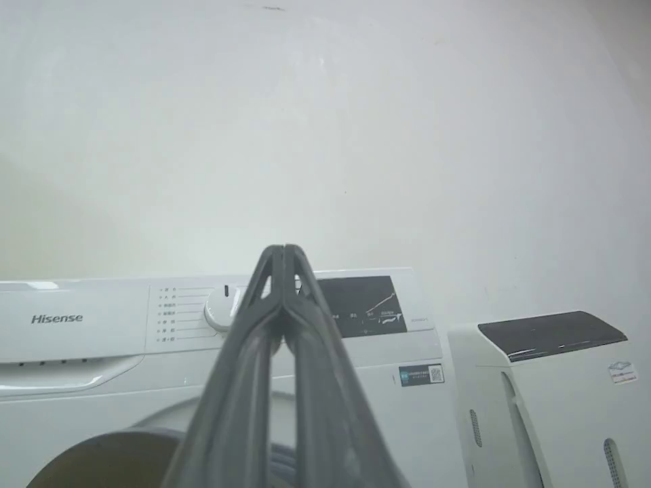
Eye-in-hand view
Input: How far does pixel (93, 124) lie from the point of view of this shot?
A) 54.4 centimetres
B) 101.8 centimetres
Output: B
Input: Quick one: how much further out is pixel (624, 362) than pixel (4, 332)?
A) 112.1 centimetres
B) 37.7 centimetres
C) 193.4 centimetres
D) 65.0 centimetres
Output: B
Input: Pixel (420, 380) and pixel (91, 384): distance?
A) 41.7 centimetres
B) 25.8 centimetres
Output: A
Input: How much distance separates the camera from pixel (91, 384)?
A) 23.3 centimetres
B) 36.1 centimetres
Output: B
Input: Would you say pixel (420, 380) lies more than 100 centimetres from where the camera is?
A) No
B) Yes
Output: A
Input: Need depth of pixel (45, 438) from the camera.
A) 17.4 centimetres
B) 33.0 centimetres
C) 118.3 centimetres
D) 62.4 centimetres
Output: B
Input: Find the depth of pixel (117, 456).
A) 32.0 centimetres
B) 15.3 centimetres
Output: A
